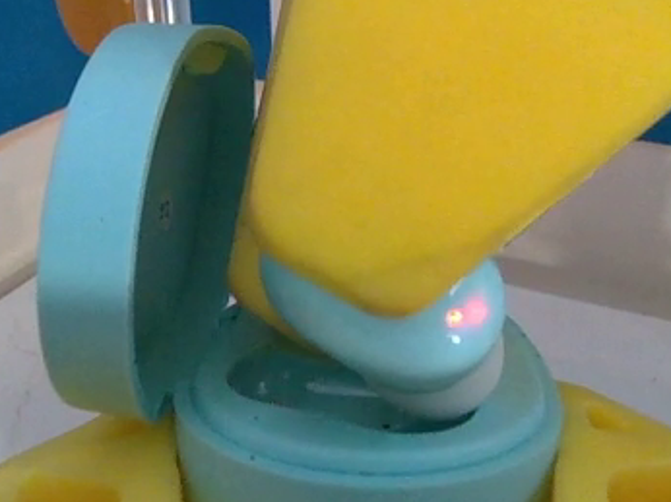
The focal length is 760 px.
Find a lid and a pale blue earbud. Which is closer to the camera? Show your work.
Lid: at (189, 177), depth: about 9.2 cm
Pale blue earbud: at (429, 361), depth: about 5.9 cm
Depths: 5.9 < 9.2
Closer to the camera: pale blue earbud
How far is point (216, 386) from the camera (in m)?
0.071
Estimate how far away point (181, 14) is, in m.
0.800
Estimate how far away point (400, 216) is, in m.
0.052
